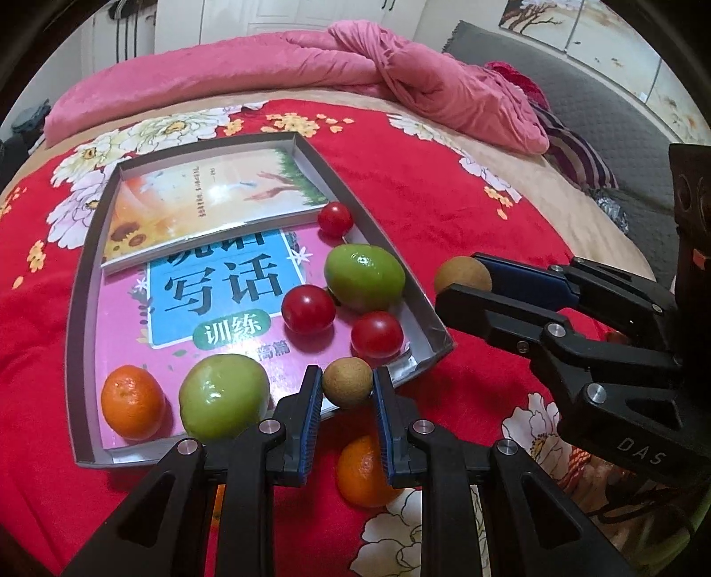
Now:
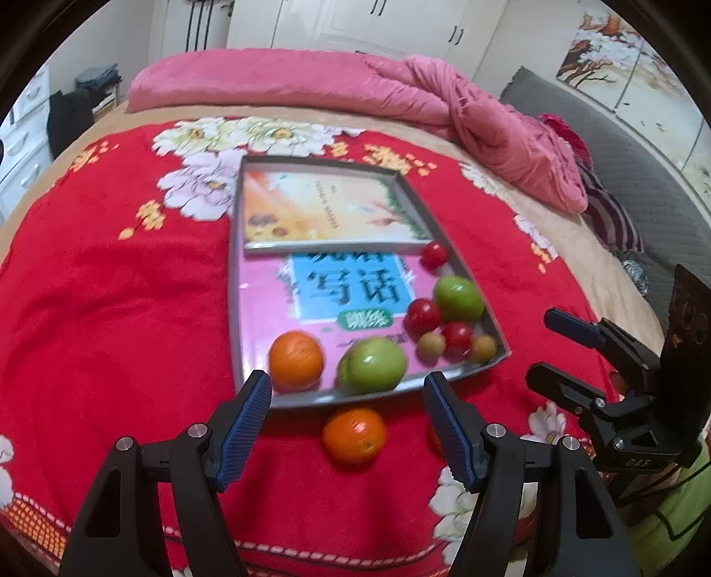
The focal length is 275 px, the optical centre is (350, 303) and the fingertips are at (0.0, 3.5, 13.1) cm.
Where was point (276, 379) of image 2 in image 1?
[111, 430]
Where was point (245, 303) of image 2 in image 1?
[101, 335]
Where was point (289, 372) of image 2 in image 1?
[119, 420]
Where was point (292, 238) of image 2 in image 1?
[149, 243]
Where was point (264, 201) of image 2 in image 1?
[132, 208]
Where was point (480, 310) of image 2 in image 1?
[398, 286]
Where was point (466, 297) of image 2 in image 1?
[371, 271]
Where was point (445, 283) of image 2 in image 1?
[339, 257]
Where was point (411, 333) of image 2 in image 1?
[292, 337]
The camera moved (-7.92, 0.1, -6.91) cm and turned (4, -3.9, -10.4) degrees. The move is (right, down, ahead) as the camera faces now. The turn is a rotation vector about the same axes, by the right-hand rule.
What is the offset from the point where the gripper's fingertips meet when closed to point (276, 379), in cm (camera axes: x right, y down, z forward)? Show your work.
Match in image 1: (111, 430)
Lens distortion: too large to triangulate
Estimated depth ≈ 16.4 cm
Right of the camera ≈ -4.7 cm
Down from the camera ≈ 4.8 cm
From the fingertips = (right, down, depth) − fingertips = (-4.7, 4.8, 16.4) − (0.0, 3.5, 13.1) = (-4.7, 1.3, 3.3) cm
Would the fingertips close on that exact spot? no
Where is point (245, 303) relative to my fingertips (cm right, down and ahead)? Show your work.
Match in image 1: (101, 335)
Lens distortion: too large to triangulate
Estimated depth ≈ 20.9 cm
Right of the camera ≈ -8.4 cm
Down from the camera ≈ 0.0 cm
From the fingertips = (right, down, depth) − fingertips = (-8.4, 0.0, 20.9) − (0.0, 3.5, 13.1) = (-8.4, -3.5, 7.8) cm
Would the fingertips close on that exact spot? no
